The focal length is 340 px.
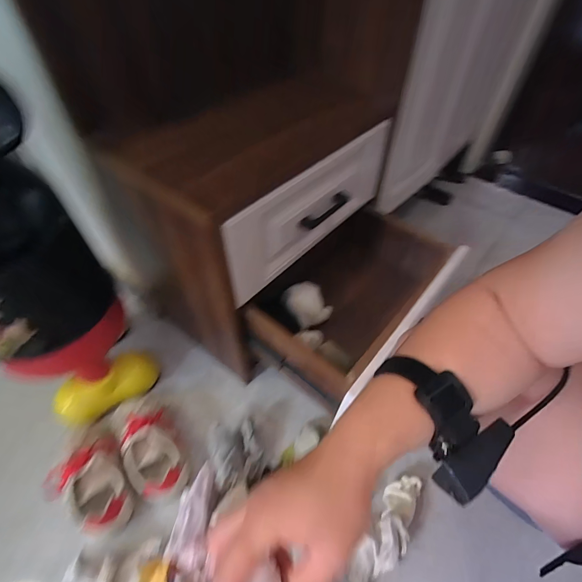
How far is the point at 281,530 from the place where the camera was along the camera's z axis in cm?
21.1

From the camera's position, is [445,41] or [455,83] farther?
[455,83]

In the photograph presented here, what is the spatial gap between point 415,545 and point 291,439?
27.0cm

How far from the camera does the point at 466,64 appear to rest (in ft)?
3.205

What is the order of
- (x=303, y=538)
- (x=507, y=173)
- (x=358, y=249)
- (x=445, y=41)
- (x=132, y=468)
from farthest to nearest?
(x=507, y=173) > (x=445, y=41) > (x=358, y=249) > (x=132, y=468) > (x=303, y=538)

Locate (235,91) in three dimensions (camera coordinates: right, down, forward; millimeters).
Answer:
(-111, -408, 720)

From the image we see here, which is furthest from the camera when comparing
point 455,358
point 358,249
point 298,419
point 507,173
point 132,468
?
point 507,173

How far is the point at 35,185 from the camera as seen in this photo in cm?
47.6

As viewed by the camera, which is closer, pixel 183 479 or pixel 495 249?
pixel 183 479

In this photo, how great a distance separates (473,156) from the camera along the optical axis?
4.507ft

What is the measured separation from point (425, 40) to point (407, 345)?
824 millimetres

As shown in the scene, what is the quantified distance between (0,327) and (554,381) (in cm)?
66.7

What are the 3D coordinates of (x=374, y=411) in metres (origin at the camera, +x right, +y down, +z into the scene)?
(0.061, 0.087, 0.239)

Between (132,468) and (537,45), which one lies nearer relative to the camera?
(132,468)

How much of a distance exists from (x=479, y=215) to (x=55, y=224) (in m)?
1.220

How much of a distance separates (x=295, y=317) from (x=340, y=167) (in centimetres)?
29.0

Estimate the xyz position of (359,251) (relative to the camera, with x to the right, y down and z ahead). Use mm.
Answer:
(152, -84, 736)

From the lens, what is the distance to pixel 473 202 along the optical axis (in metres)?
1.258

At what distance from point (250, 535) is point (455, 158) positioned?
4.760 ft

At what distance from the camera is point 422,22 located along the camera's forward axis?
72.1 cm

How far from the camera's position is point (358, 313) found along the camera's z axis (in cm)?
76.4

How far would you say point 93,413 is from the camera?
67.9 cm

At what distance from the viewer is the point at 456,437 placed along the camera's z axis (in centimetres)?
24.9
